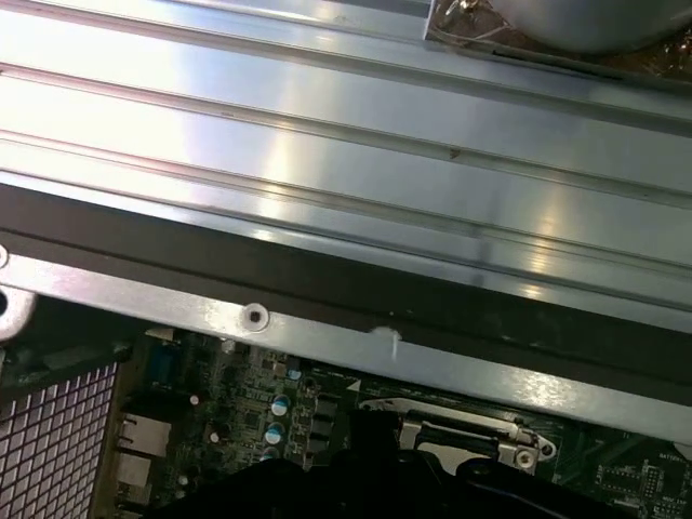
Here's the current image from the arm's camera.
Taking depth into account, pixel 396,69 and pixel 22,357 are 0.226 m apart.
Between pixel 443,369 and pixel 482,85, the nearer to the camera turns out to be pixel 443,369.
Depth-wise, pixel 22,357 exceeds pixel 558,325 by 0.030 m.
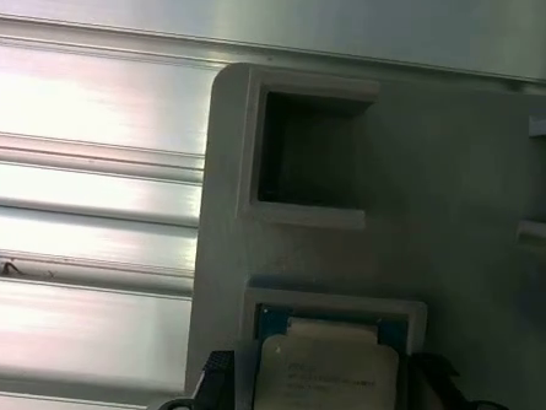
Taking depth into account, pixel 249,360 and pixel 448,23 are 0.130 m apart.
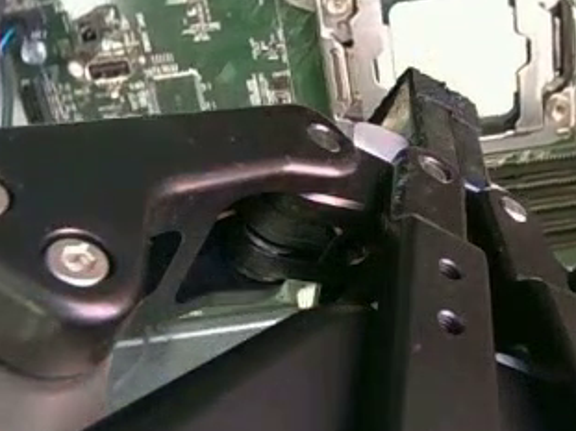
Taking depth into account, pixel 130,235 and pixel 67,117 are 0.192 m apart.
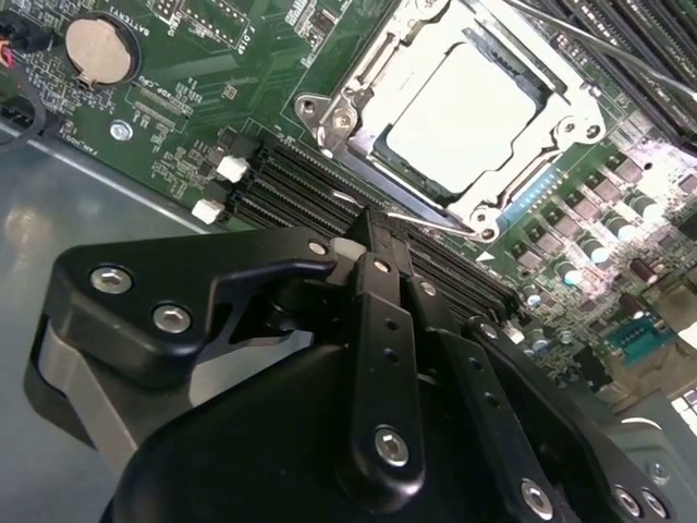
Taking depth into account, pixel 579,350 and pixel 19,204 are 0.277 m apart.
